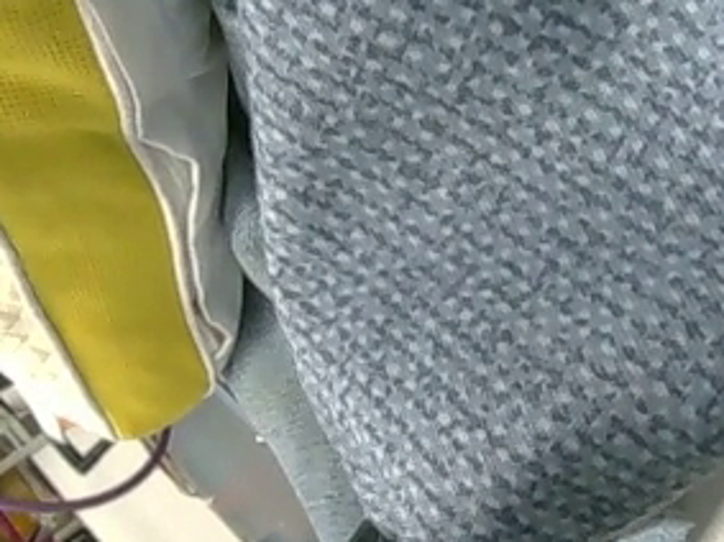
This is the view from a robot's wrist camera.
- The spot at pixel 477,423: more than 6 cm from the lens or not? (yes/no)
- yes
- Need depth of the spot at pixel 625,21 from the camera. Answer in a sentence.
- The camera is 10.6 cm from the spot at pixel 625,21.
- Depth estimate for the spot at pixel 454,520, please. Tell me briefly.
- Approximately 10.6 cm.
- How far into the scene is the spot at pixel 712,208, counting from the camera? Tell me briefly.
- 9.9 cm or so.
- depth of the spot at pixel 88,527 relative to the spot at pixel 605,129, how much more
Tell me briefly.
- Estimated 313.5 cm.
- How far does the spot at pixel 607,172 lie from the point of view of this shot? Tell me briefly.
- 10.5 cm, roughly.
